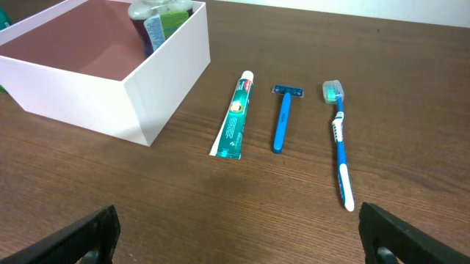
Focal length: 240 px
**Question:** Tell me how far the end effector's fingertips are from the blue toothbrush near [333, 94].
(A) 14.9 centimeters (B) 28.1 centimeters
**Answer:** B

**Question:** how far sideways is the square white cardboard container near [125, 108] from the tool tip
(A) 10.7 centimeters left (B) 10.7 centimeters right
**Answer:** A

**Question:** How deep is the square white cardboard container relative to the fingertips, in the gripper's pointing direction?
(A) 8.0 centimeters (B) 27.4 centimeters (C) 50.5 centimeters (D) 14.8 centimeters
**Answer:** D

